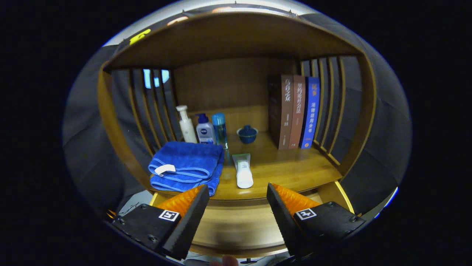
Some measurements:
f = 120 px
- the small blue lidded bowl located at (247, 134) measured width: 7.1 cm
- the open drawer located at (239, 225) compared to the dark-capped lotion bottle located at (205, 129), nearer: the open drawer
